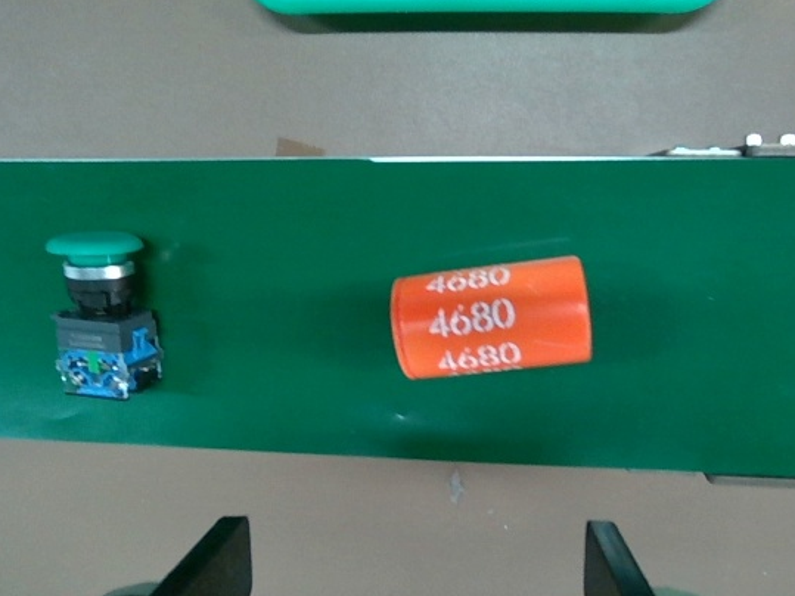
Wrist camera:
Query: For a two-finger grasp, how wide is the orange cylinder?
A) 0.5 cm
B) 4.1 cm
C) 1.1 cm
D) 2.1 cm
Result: B) 4.1 cm
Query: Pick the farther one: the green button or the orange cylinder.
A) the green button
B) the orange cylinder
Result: A) the green button
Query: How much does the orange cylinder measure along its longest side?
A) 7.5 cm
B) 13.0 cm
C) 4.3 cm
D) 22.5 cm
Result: A) 7.5 cm
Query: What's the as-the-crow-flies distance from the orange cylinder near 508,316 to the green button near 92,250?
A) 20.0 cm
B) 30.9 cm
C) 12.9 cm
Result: A) 20.0 cm
